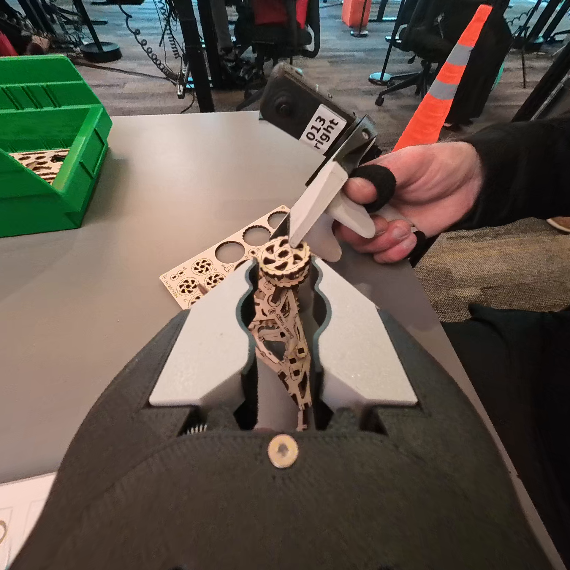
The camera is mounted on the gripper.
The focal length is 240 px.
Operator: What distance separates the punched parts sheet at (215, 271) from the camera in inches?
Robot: 9.7
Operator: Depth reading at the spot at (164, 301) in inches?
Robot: 9.0
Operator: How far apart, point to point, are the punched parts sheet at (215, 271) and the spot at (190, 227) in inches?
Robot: 3.0
